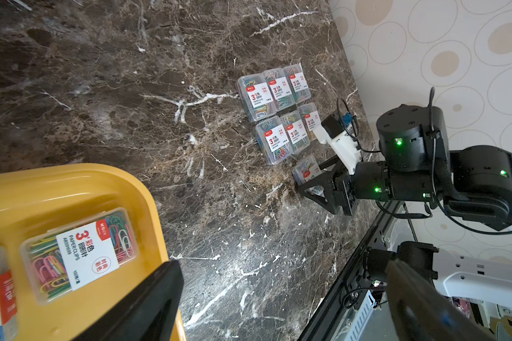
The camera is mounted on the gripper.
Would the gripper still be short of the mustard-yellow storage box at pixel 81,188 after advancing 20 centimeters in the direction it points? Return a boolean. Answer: false
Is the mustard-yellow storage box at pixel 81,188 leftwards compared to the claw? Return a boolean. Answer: true
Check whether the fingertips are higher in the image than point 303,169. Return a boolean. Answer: false
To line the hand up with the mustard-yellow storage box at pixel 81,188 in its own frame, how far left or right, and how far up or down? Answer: 19.4 centimeters left and 3.4 centimeters down
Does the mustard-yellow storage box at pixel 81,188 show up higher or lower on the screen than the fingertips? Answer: higher
